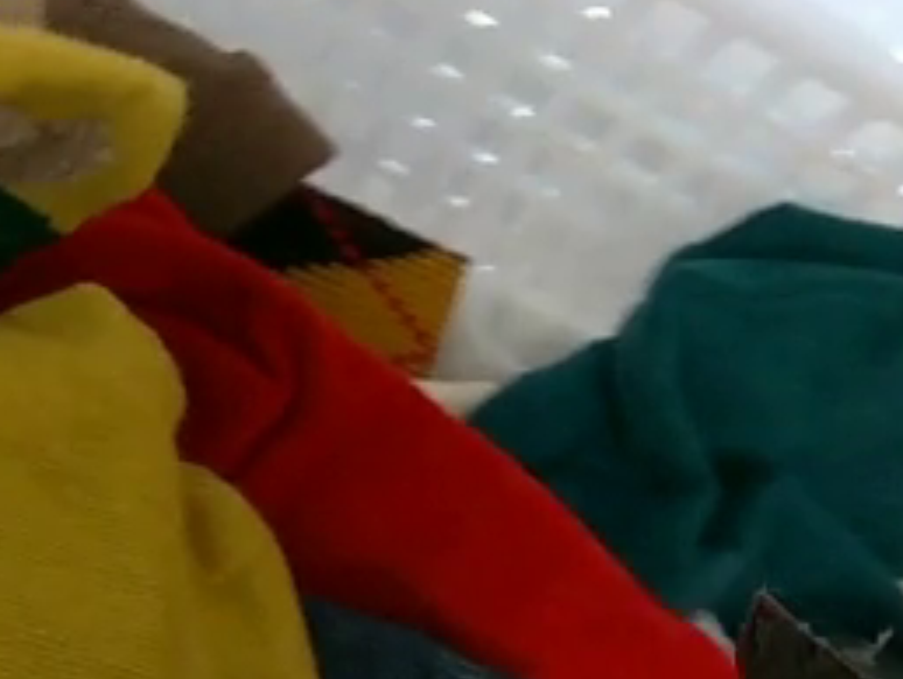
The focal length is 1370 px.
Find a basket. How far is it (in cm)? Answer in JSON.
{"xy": [582, 36], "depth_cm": 18.0}
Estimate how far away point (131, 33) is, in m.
0.21
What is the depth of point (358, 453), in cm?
17.4
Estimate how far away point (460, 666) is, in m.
0.18
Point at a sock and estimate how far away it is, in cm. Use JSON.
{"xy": [806, 418], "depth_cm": 20.2}
